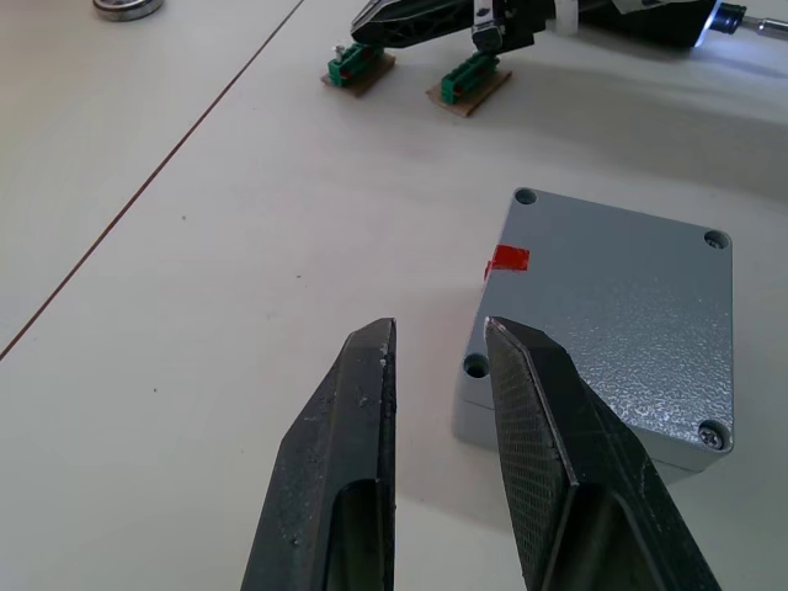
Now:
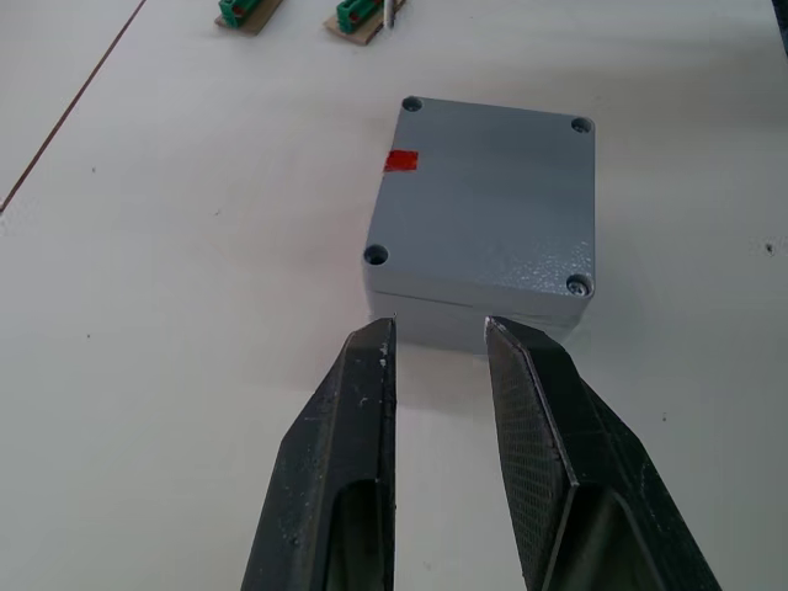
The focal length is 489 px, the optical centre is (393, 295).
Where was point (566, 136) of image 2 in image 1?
[697, 249]
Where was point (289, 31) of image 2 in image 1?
[392, 97]
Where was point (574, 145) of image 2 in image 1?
[706, 260]
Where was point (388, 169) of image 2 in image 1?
[496, 266]
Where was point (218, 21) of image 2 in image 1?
[324, 79]
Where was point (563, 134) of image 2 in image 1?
[693, 247]
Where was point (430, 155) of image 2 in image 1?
[541, 252]
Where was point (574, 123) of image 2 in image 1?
[707, 236]
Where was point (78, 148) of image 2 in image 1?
[175, 192]
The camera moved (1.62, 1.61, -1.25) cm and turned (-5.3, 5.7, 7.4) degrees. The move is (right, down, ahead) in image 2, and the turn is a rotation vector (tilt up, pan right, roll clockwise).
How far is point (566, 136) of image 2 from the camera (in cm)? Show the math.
Match in image 1: (697, 249)
Lens distortion: small
With the camera's turn undone = (697, 249) rotated by (5.3, -5.7, -7.4) degrees = (627, 172)
Parallax in x = 627 - 566 = 61 px
Pixels from centre = 627 - 393 = 234 px
Depth = (focal length × move right - pixels from centre × move ahead) / parallax = (489 × 1.62 - 234 × (-1.25)) / 61 = (792.18 - (-292.5)) / 61 = 1084.68 / 61 = 17.8 cm
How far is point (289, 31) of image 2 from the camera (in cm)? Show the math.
Match in image 1: (392, 97)
Lens distortion: small
With the camera's turn undone = (392, 97) rotated by (5.3, -5.7, -7.4) degrees = (312, 46)
Parallax in x = 312 - 289 = 23 px
Pixels from centre = 312 - 393 = -81 px
Depth = (focal length × move right - pixels from centre × move ahead) / parallax = (489 × 1.62 - (-81) × (-1.25)) / 23 = (792.18 - 101.25) / 23 = 690.93 / 23 = 30.0 cm
